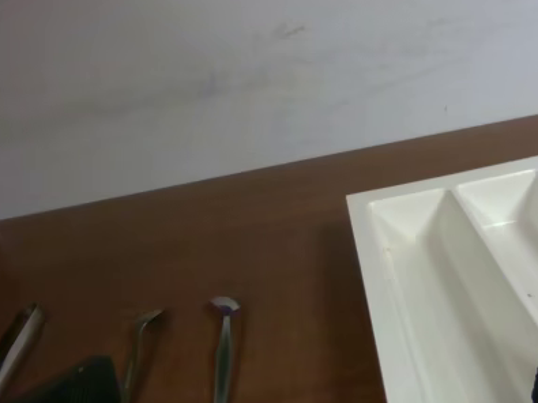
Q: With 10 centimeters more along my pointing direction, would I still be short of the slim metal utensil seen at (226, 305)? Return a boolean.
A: true
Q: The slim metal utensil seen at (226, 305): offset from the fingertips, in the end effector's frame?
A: left 9.1 centimeters, down 16.6 centimeters, forward 24.5 centimeters
